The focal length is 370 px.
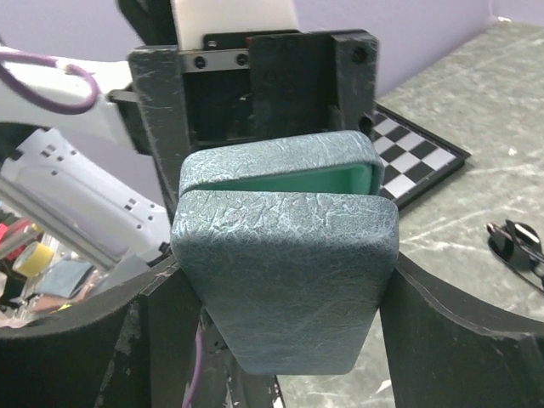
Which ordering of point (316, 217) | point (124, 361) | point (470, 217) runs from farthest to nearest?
point (470, 217) > point (316, 217) > point (124, 361)

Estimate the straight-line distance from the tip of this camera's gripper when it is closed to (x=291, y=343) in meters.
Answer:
0.05

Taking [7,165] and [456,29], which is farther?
[456,29]

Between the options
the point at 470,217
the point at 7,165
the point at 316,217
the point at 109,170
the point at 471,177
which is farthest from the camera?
the point at 109,170

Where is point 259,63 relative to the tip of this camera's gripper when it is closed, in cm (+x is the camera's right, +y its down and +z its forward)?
(-1.3, -8.5, 2.8)

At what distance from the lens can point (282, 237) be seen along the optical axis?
3.95 inches

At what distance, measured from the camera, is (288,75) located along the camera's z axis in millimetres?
182

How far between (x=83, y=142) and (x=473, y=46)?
2.575 ft

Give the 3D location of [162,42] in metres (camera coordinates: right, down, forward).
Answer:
(-0.070, -0.104, 0.244)

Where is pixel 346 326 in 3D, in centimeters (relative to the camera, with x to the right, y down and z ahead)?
(3.0, 4.9, 14.4)

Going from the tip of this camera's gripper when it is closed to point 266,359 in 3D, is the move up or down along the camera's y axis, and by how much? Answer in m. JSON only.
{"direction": "down", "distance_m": 0.060}

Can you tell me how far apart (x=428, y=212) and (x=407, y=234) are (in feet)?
0.14

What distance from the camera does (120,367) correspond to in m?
0.08

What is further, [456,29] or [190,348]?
[456,29]

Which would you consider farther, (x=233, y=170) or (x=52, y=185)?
(x=52, y=185)

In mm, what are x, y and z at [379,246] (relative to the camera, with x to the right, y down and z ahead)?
(29, 12, 98)

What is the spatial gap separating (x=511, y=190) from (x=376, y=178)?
1.432 feet

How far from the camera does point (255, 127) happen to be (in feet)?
0.67

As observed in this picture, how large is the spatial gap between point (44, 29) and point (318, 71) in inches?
22.49

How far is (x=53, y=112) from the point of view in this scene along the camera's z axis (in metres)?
0.32

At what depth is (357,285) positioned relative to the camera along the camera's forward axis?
11.5 cm

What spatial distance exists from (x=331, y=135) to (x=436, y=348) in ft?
0.24

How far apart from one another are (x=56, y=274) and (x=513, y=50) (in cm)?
107.5

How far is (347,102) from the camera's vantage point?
174 millimetres

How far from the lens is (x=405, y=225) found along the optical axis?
0.51 meters

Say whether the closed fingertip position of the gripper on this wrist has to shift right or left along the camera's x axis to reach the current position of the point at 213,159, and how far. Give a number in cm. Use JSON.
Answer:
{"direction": "left", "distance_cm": 2.5}

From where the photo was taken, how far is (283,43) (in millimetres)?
174
